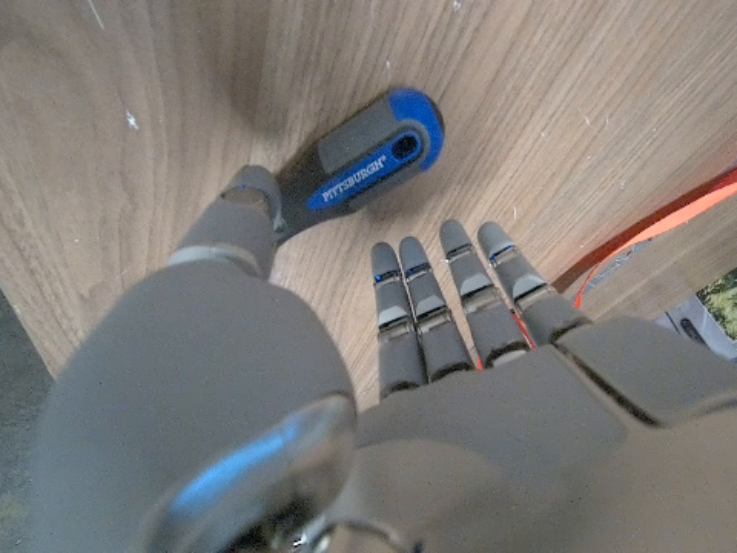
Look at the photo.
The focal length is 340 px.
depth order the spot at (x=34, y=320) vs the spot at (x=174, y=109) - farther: The spot at (x=34, y=320).
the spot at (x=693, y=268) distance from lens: 15.4 in.
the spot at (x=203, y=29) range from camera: 5.2 in.
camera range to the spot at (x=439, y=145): 5.8 in.
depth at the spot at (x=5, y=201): 6.6 in.
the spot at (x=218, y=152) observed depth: 6.6 in.
